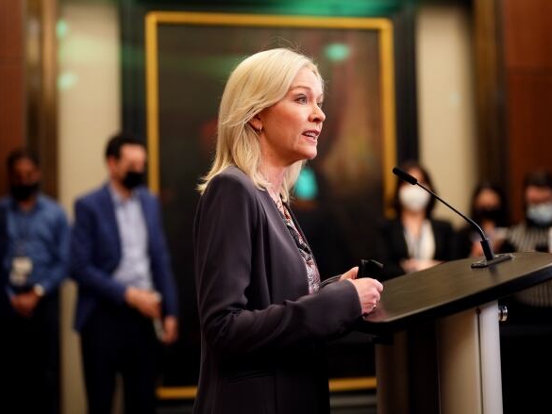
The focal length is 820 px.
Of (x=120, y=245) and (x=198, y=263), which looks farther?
(x=120, y=245)

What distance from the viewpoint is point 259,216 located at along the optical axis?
1498mm

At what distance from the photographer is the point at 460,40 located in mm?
5856

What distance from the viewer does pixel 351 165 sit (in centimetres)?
560

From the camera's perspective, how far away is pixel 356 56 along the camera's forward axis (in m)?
5.65

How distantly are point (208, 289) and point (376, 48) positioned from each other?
448cm

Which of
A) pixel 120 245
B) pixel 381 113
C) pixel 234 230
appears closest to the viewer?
pixel 234 230

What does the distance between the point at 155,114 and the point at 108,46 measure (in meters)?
0.57

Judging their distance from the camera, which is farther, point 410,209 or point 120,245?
point 410,209

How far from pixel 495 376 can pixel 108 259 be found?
8.95ft

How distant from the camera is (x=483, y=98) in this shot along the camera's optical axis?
5.60m

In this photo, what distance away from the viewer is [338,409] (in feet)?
17.1

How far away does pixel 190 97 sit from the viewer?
17.9 feet

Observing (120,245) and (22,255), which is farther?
(22,255)

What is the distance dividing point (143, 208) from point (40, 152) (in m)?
1.35

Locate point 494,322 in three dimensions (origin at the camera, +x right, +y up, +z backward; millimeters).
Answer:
(395, -208, -1462)

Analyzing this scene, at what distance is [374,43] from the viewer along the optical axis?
18.6 feet

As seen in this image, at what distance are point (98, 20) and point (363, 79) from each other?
184 centimetres

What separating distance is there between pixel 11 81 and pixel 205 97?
1224 mm

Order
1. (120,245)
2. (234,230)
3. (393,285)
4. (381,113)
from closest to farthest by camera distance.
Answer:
1. (234,230)
2. (393,285)
3. (120,245)
4. (381,113)

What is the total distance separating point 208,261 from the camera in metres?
1.46

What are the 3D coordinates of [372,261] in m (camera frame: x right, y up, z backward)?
(0.19, -0.11, -1.57)

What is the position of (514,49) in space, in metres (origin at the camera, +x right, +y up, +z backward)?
(1.61, 1.06, -5.45)
